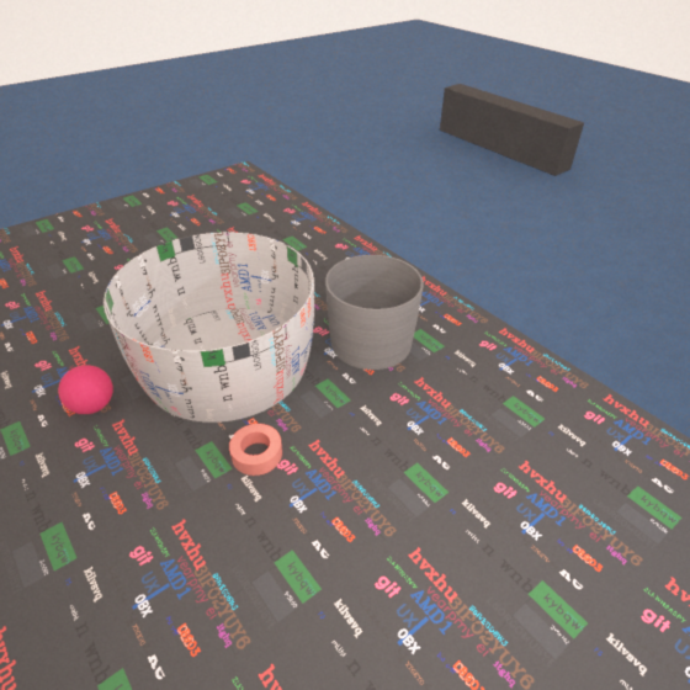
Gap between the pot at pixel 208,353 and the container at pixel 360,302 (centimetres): 1.7
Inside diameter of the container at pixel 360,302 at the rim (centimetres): 11.6
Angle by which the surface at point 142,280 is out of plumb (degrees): 2
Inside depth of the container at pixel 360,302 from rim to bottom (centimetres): 9.8
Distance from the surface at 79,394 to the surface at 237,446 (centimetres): 18.9
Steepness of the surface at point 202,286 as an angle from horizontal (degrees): 82
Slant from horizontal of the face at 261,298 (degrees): 79
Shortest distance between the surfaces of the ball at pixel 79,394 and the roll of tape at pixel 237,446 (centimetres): 16.1
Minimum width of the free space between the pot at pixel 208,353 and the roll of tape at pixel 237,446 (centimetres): 2.4
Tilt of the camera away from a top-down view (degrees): 49
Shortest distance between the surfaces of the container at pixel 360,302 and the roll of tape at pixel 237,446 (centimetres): 14.8
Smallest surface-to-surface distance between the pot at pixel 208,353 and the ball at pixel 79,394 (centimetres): 2.6
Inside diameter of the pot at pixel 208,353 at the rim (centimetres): 23.5
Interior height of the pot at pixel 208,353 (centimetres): 11.7
